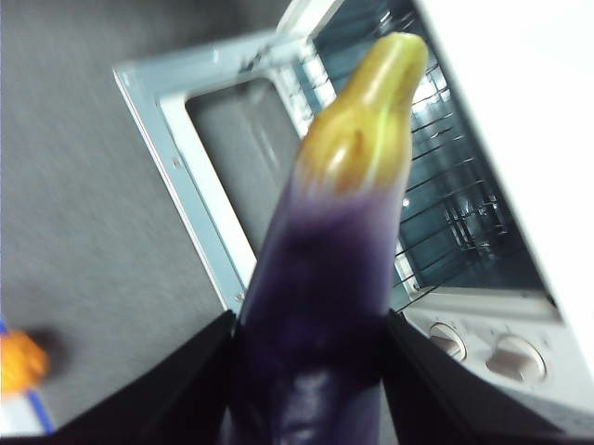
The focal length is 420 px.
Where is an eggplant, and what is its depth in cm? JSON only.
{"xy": [326, 278], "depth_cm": 9.1}
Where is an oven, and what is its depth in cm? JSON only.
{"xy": [520, 111], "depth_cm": 25.1}
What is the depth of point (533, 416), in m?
0.069
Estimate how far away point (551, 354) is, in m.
0.275
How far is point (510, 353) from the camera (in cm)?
30.1
